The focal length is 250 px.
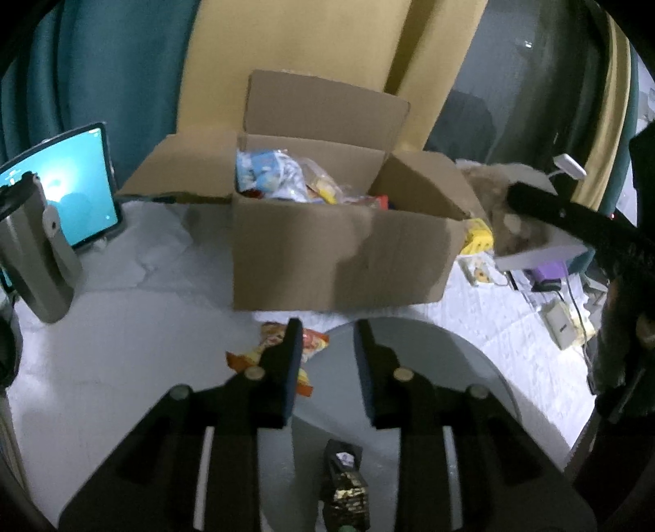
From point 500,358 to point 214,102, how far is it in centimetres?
54.9

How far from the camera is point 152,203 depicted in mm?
340

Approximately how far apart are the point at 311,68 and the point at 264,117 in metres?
0.103

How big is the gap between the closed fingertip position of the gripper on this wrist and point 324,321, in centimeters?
14.8

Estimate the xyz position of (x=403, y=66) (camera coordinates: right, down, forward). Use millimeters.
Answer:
(128, -324, 303)

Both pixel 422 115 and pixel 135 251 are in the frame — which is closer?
pixel 135 251

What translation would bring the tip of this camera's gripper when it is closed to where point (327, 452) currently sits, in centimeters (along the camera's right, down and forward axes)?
(0.2, 11.0, 2.2)

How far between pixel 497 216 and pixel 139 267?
0.363 metres

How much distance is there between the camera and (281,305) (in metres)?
0.244

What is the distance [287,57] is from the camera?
25.9cm

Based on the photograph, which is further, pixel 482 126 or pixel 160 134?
pixel 482 126

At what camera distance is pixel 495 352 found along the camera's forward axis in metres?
0.282

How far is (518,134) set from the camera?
604mm

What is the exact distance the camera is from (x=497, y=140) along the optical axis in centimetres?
62.5

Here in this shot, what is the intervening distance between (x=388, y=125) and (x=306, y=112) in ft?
0.474

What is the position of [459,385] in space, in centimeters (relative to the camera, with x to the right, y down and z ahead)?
(15.5, 14.1, 23.6)

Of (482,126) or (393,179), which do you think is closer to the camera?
(393,179)

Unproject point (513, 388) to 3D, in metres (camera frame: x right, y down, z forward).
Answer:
(0.255, 0.169, 0.237)

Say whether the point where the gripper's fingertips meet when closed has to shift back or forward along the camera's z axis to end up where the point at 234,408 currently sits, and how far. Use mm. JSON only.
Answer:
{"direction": "back", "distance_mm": 71}

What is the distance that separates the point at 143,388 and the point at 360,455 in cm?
19.8

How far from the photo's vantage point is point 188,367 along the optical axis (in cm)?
19.3

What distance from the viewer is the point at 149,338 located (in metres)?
0.197

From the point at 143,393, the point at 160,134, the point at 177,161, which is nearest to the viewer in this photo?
the point at 143,393

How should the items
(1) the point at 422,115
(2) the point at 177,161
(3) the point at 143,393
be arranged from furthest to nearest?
1. (1) the point at 422,115
2. (2) the point at 177,161
3. (3) the point at 143,393

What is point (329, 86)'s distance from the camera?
30.3cm

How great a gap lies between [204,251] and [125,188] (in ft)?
0.503

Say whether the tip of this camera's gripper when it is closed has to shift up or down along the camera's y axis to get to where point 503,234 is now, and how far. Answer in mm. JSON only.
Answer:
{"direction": "up", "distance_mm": 53}
